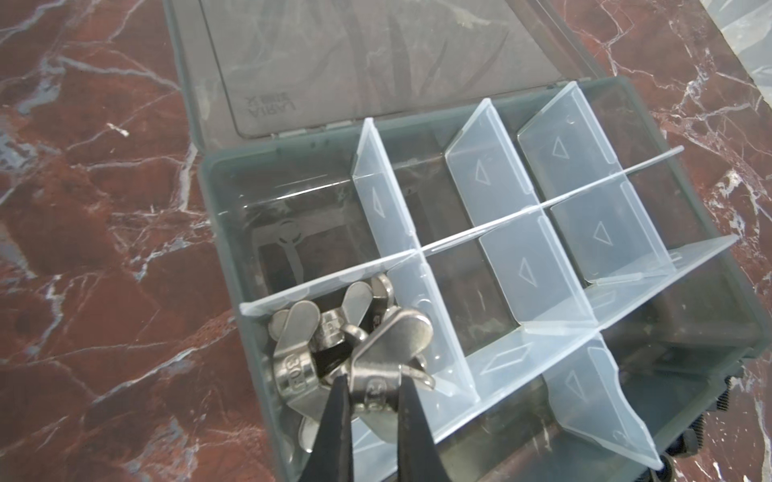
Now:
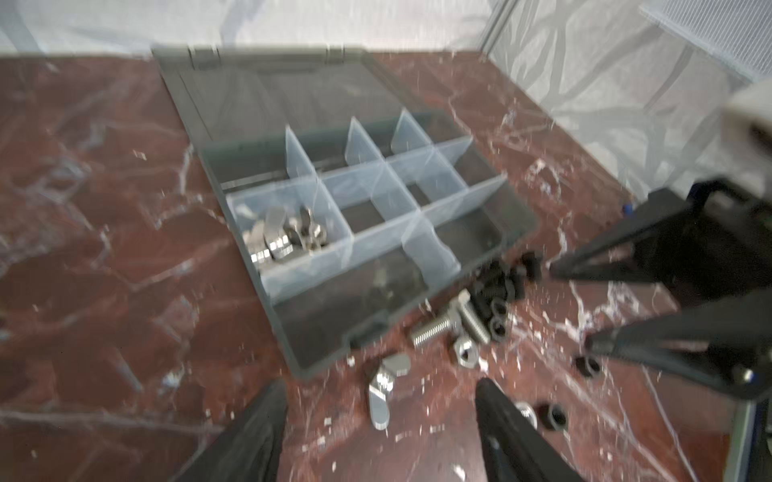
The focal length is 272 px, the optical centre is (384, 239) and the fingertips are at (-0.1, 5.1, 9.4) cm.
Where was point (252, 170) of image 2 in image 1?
[296, 174]
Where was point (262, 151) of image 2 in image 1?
[317, 150]
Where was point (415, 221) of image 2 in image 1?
[579, 337]
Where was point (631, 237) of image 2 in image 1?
out of view
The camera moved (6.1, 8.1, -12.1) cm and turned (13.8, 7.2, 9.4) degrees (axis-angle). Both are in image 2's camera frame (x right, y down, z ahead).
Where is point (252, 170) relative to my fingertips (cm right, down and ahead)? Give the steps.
Same point in image 1: (296, 174)
Lens distortion: small
Corrected for the turn = (296, 174) rotated by (-13.8, -7.2, -9.4) degrees = (254, 257)
Shift in y = 257 - 170 = 87 px
Pixels from centre = 257 - 239 = 18 px
Depth = (focal length · move down - pixels from centre · move ahead) / shift = (272 · 8.1 - 18 · (-12.1)) / 87 = (2203.2 - (-217.8)) / 87 = 2421 / 87 = 27.8 cm
Right of the camera ≈ -13.6 cm
Down from the camera ≈ -6.7 cm
From the fingertips = (right, down, depth) - fingertips = (-13.6, -6.7, 27.8) - (-0.1, 5.1, 9.4) = (-13.5, -11.8, 18.4) cm
Would the fingertips close on that exact spot? no
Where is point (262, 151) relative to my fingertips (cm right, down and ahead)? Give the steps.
Same point in image 1: (317, 150)
Lens distortion: small
Corrected for the turn = (317, 150) rotated by (-13.8, -7.2, -9.4) degrees = (275, 231)
Shift in y = 231 - 151 = 80 px
Pixels from centre = 231 - 239 = -8 px
Depth = (focal length · move down - pixels from centre · move ahead) / shift = (272 · 8.1 - (-8) · (-12.1)) / 80 = (2203.2 - 96.8) / 80 = 2106.4 / 80 = 26.3 cm
Right of the camera ≈ -11.8 cm
Down from the camera ≈ -8.0 cm
From the fingertips = (right, down, depth) - fingertips = (-11.8, -8.0, 26.3) - (-0.1, 5.1, 9.4) = (-11.7, -13.1, 16.9) cm
Would the fingertips close on that exact spot? no
